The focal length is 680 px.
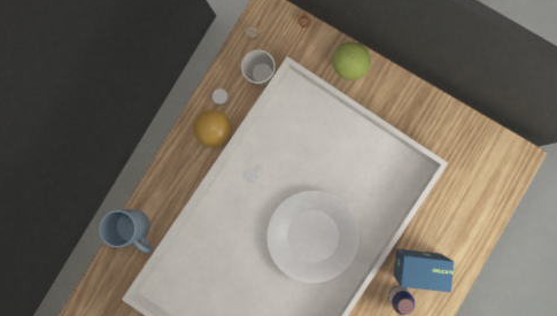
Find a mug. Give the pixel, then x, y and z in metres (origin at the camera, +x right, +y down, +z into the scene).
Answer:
[123, 229], at (-0.331, 0.152, 1.505)

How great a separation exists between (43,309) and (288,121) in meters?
1.377

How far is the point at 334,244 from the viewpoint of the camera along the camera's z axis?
4.802 feet

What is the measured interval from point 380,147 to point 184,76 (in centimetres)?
112.7

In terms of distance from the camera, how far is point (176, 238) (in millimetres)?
1496

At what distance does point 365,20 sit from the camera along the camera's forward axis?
1.409 metres

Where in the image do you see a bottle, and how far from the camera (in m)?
(402, 300), 1.324 m

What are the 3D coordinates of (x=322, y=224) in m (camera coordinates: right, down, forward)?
(0.094, 0.143, 1.468)

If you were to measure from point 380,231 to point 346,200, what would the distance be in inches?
3.91

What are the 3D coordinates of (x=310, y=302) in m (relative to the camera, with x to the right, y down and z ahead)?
(0.070, 0.308, 1.466)

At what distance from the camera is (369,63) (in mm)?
1430

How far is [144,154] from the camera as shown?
7.929ft

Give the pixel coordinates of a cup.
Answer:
(258,67)

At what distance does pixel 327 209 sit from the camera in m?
1.464

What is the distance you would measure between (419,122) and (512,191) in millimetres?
250

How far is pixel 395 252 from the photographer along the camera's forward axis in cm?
145.9

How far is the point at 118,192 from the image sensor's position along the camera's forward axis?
7.932 feet
